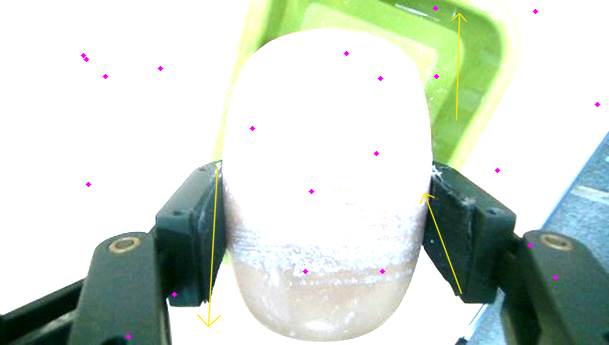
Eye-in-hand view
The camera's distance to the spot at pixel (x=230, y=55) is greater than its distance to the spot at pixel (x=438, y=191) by 5.5 cm.
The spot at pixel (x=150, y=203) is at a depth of 16.2 cm.
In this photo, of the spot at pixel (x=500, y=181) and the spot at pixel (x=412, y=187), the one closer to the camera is the spot at pixel (x=412, y=187).
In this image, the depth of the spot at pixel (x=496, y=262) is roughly 6.9 cm.
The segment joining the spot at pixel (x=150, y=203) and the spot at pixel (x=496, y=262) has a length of 15.4 cm.
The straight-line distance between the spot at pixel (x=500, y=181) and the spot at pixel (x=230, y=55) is 15.0 cm.
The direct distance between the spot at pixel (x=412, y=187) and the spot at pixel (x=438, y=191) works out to 1.2 cm.
